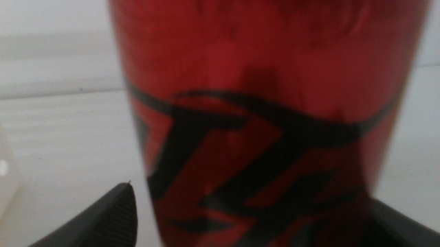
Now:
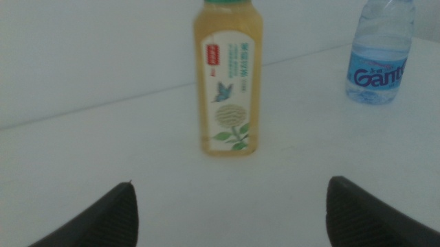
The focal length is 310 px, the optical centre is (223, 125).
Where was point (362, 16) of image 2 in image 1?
out of view
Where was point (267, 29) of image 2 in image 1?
out of view
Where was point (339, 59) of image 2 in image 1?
out of view
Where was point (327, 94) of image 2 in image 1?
out of view
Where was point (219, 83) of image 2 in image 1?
out of view
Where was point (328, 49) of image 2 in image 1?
out of view
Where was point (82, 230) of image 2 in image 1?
on the gripper
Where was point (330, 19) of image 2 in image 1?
out of view
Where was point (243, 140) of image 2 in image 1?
out of view
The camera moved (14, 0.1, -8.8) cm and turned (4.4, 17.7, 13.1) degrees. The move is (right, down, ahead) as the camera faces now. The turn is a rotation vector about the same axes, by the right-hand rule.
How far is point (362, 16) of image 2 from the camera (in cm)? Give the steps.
Same point in image 1: out of view, so can't triangulate
Estimated depth ≈ 36.4 cm
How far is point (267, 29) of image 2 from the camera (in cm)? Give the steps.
Same point in image 1: out of view, so can't triangulate
Estimated depth ≈ 50.2 cm
